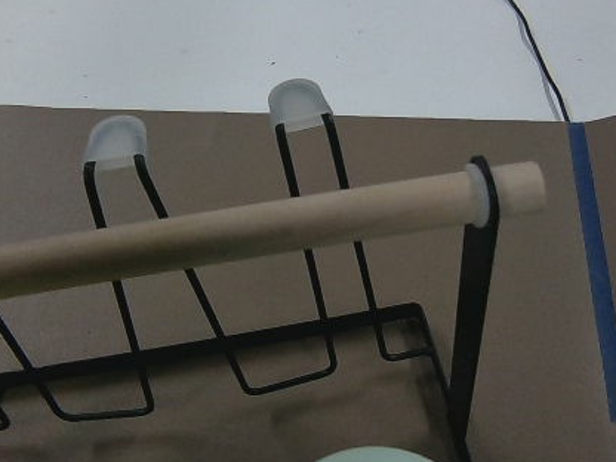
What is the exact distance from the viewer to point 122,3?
74.8 centimetres

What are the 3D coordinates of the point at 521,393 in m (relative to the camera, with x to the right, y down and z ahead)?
(0.101, 0.077, 0.326)

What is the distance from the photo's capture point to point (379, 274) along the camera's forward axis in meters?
0.373

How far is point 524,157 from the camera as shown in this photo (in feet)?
1.364

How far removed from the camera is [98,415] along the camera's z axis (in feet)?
1.099

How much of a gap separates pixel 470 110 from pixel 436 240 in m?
0.248

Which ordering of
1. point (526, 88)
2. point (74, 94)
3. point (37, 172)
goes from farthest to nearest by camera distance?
point (74, 94) > point (526, 88) > point (37, 172)

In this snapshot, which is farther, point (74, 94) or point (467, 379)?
point (74, 94)

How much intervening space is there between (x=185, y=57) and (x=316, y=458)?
473 millimetres

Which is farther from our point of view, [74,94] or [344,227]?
[74,94]

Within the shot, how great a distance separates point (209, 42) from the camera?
2.264ft

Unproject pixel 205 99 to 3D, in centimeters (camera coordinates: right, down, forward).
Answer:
(-9.5, -12.1, 63.7)

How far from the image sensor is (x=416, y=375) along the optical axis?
335mm

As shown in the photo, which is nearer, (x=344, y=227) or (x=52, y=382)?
(x=344, y=227)

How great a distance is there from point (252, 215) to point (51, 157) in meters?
0.322

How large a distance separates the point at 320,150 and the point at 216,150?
67 millimetres

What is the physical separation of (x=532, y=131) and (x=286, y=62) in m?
0.298

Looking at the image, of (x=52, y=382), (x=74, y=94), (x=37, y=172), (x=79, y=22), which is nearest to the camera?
(x=52, y=382)

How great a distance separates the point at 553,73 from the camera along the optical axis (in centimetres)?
61.2

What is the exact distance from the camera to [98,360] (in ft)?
1.155

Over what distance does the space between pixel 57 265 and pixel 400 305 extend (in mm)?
205

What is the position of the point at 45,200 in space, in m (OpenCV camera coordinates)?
(-0.163, -0.019, 0.432)

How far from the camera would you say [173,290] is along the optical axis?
0.379 metres
